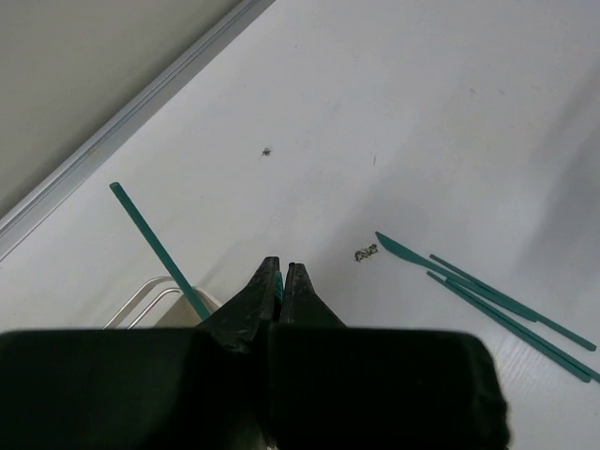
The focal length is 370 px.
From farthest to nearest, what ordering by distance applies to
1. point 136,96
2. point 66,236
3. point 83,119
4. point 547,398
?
point 136,96
point 83,119
point 66,236
point 547,398

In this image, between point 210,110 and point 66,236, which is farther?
point 210,110

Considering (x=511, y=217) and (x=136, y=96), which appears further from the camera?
(x=136, y=96)

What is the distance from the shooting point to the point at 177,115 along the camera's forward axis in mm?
462

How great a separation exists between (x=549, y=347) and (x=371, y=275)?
19.6cm

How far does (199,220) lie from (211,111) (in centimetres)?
14.6

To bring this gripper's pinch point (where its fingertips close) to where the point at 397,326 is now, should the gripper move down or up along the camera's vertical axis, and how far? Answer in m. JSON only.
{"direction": "down", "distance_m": 0.087}

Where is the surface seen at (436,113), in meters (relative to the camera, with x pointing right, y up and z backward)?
(0.173, 0.145, -0.464)

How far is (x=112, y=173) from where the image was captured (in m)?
0.438

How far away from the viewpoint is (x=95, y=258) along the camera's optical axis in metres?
0.407

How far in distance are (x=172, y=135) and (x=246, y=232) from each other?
159 mm

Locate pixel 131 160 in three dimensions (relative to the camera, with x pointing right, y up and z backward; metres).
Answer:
(-0.203, 0.082, -0.443)

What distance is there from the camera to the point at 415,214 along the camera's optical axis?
0.424 meters

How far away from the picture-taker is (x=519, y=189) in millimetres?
433

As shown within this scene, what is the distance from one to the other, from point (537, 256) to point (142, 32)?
52.7 cm

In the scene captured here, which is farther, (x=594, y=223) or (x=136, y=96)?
(x=136, y=96)

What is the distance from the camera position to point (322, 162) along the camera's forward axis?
44.3cm

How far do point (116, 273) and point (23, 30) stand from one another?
9.66 inches

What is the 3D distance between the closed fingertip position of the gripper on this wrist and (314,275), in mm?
256

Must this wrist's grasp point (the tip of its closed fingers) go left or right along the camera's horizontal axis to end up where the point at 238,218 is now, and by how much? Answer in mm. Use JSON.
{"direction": "left", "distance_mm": 64}

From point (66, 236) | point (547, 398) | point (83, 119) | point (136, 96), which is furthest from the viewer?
point (136, 96)

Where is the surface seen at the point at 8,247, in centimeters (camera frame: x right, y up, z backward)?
(-33.1, -2.2, -41.4)

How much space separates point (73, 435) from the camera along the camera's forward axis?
0.094 feet

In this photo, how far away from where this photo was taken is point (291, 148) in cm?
44.8

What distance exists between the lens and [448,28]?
505 mm

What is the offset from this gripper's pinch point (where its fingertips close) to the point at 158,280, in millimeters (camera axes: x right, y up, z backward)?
(-147, -40, -250)

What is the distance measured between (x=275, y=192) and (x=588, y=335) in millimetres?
370
